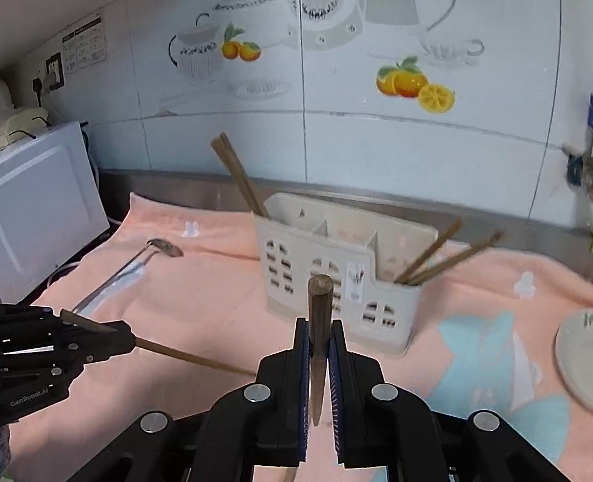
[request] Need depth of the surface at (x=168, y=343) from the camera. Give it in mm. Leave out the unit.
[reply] 392
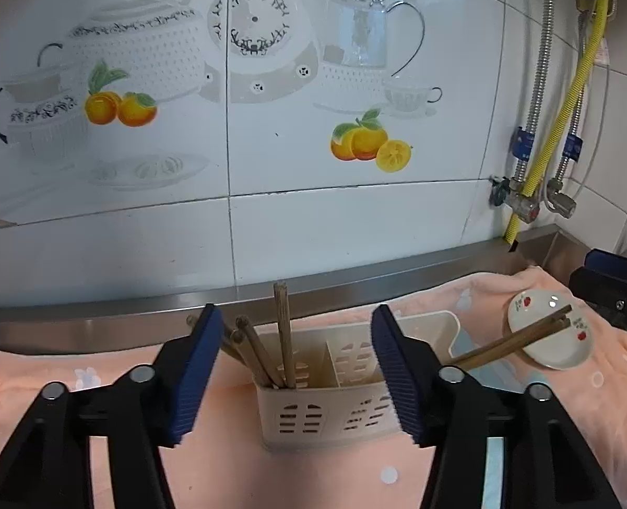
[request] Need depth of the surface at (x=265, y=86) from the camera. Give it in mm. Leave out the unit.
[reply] 247
